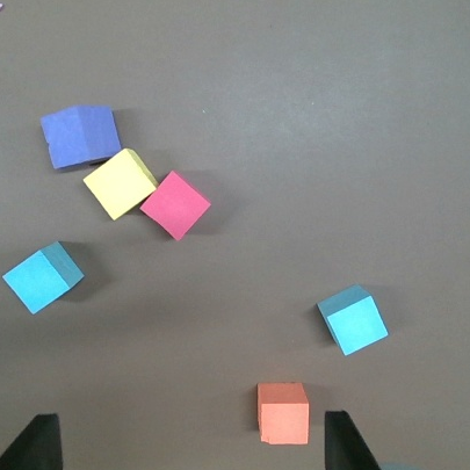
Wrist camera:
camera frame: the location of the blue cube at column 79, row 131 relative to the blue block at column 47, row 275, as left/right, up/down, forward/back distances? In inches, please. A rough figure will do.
right by 2 in; up by 6 in; back by 1 in
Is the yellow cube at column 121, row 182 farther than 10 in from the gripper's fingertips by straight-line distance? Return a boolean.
true
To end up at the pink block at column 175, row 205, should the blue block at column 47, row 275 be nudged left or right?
right
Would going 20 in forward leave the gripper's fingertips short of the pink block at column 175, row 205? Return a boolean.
false
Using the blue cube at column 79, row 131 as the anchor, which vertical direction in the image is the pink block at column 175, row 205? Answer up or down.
down
